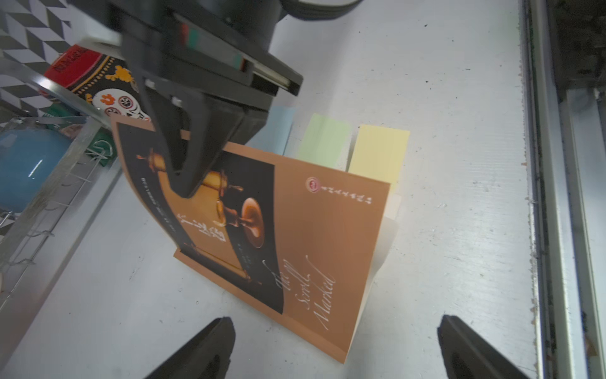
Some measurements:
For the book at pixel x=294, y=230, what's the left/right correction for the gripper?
10 millimeters left
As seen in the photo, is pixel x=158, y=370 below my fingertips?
yes
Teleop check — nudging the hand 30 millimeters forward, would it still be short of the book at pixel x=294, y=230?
yes
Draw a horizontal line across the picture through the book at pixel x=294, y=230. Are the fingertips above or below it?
below
